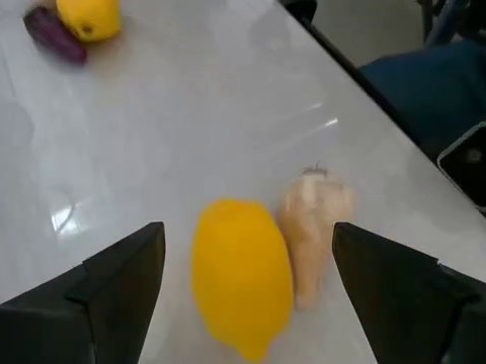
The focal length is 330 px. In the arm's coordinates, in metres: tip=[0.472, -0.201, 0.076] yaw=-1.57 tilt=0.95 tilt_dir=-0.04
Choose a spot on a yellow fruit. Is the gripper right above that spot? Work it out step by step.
Yellow fruit: at (241, 275)
Where the gripper would land: (245, 264)
Offset right in the image ~ -0.002 m
Offset up in the image ~ -0.004 m
Image right, in the arm's axes = (cos(yaw), sin(yaw)) = (cos(-1.57), sin(-1.57)) = (0.001, -1.000)
Image up, in the arm's axes = (-sin(yaw), cos(yaw)) = (1.000, 0.001)
Move = offset right * image right + offset up * image up = -0.002 * (0.001, -1.000) + (-0.004) * (1.000, 0.001) = (-0.004, 0.002) m
New position = tip + move = (0.472, -0.201) + (-0.004, 0.002) = (0.468, -0.199) m
Length of the move = sqrt((-0.004)**2 + 0.002**2) = 0.004 m
Lined up (within 0.02 m)? 0.004 < 0.02, so yes
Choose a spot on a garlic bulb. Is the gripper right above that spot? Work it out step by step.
Garlic bulb: at (313, 232)
Where the gripper would land: (245, 264)
Offset right in the image ~ 0.033 m
Offset up in the image ~ 0.021 m
Image right, in the arm's axes = (cos(yaw), sin(yaw)) = (cos(-1.57), sin(-1.57)) = (0.001, -1.000)
Image up, in the arm's axes = (-sin(yaw), cos(yaw)) = (1.000, 0.001)
Move = offset right * image right + offset up * image up = 0.033 * (0.001, -1.000) + 0.021 * (1.000, 0.001) = (0.021, -0.033) m
New position = tip + move = (0.472, -0.201) + (0.021, -0.033) = (0.493, -0.234) m
Length of the move = sqrt(0.021**2 + (-0.033)**2) = 0.039 m
Lined up (within 0.02 m)? 0.039 >= 0.02, so no
